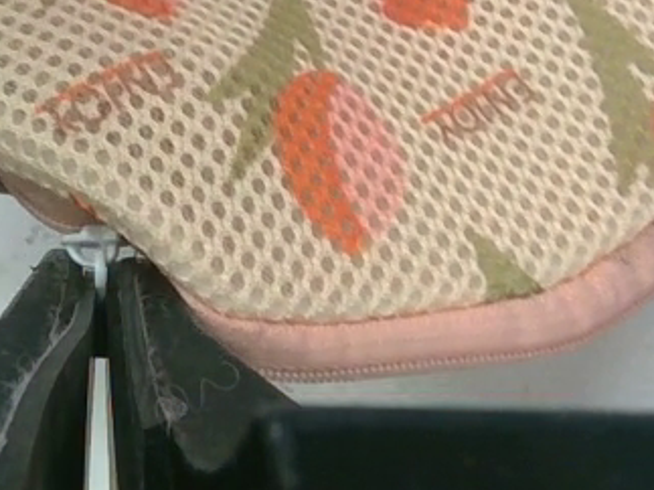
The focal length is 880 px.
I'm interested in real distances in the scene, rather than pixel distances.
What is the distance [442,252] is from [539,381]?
164 mm

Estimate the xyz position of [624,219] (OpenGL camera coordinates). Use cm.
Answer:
(4.4, 0.4, -15.0)

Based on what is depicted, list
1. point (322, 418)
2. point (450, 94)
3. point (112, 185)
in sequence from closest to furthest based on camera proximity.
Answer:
point (322, 418) → point (112, 185) → point (450, 94)

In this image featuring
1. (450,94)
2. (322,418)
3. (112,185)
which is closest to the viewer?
(322,418)

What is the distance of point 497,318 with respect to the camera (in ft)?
0.46

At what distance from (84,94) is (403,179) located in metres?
0.05

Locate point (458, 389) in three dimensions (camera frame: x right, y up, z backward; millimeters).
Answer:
(38, -44, -294)

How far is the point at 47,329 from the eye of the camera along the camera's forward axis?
0.10 m

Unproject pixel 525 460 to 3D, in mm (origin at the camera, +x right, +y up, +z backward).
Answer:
(7, -8, -36)

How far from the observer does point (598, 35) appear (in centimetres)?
16.1

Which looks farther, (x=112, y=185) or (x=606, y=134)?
(x=606, y=134)

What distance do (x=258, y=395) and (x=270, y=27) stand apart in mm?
75

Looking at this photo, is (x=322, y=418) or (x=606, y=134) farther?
(x=606, y=134)

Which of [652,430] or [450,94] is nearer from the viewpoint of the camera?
[652,430]

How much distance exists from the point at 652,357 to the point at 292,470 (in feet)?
0.89

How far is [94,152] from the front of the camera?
0.12 meters

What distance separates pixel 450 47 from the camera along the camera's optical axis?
151 mm

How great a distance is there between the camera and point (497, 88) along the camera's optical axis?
151 millimetres

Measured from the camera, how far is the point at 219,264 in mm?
126

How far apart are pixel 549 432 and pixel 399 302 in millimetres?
96

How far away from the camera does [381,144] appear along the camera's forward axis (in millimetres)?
141

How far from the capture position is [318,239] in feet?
0.43
